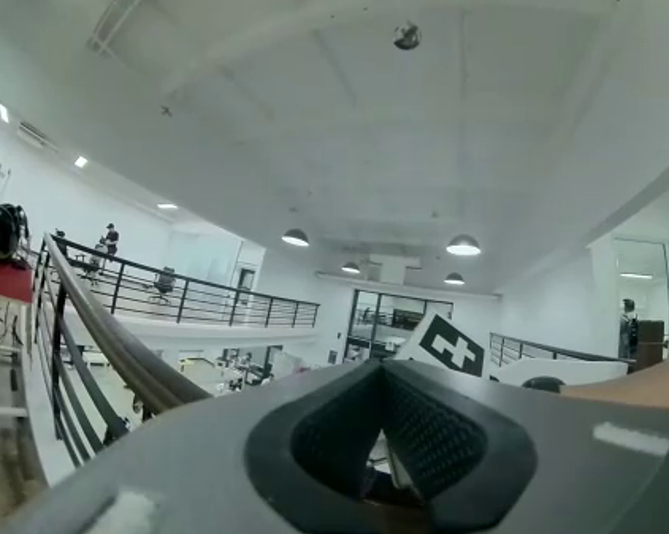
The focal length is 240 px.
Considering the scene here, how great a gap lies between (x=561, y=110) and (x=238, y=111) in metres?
4.49

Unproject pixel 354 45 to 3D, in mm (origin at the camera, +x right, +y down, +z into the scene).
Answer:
(118, -2295, 1897)

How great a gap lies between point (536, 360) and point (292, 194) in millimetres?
5536

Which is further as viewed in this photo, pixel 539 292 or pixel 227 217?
pixel 227 217

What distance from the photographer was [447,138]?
2758 mm

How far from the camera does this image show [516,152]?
2497mm

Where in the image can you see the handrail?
(119, 336)

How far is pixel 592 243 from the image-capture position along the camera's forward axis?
1680 mm

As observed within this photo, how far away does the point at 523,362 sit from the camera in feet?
4.05

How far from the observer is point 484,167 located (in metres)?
2.99

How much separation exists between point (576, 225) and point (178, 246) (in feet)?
32.07

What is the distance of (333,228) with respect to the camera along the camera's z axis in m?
6.98

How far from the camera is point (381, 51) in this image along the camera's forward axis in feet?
6.21

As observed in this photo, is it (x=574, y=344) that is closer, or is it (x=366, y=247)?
(x=574, y=344)

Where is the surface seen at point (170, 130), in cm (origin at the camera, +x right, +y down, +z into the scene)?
(-279.2, -214.4, 330.4)

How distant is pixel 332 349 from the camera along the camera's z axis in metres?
7.95

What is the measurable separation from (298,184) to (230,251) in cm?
299.4

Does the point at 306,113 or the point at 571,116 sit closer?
the point at 571,116
